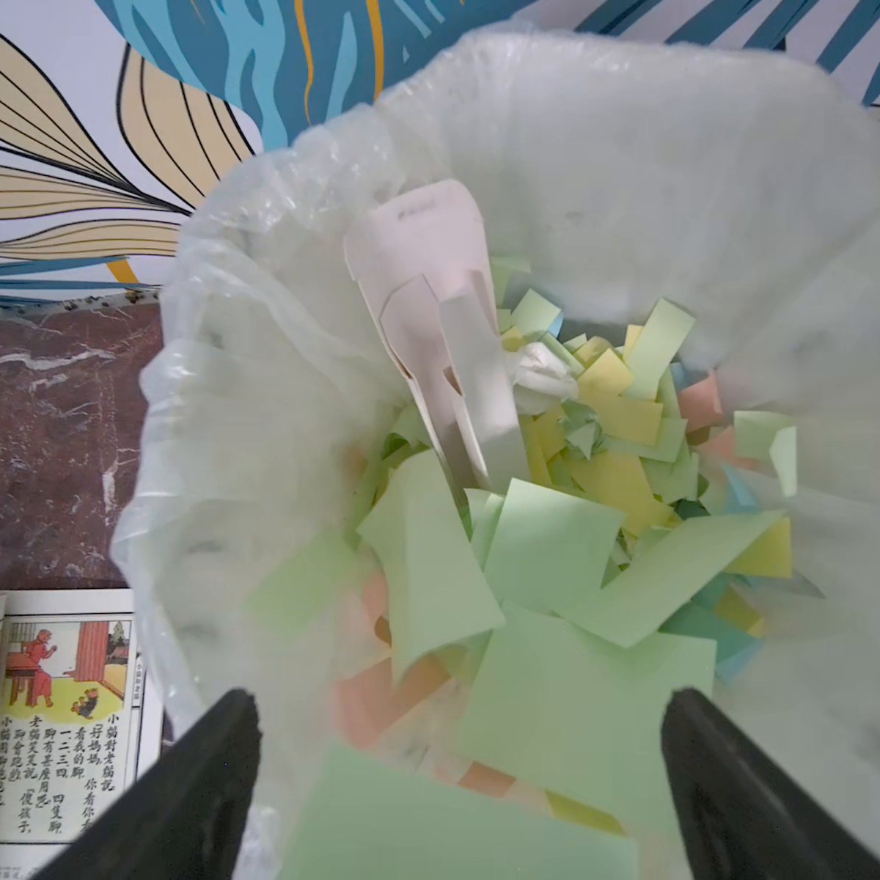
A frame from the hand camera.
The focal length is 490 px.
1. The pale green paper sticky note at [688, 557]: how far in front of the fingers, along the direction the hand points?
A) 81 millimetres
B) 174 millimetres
A)
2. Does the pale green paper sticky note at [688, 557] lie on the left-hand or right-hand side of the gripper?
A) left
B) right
B)
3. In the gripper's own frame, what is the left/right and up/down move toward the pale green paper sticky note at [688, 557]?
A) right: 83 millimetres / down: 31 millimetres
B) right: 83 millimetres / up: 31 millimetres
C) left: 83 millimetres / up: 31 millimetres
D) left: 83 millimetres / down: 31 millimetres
A)
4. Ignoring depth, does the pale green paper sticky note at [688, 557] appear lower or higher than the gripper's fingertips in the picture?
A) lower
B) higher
B)
